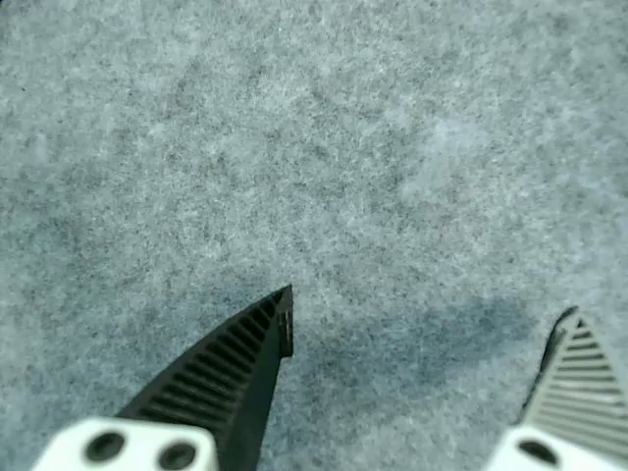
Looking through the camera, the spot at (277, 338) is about 0.11 meters away.
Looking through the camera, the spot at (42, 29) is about 0.15 meters away.
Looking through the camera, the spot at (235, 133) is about 0.14 meters away.
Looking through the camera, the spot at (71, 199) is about 0.15 meters away.
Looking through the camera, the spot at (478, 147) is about 0.13 meters away.
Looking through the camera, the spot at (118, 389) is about 0.14 meters away.
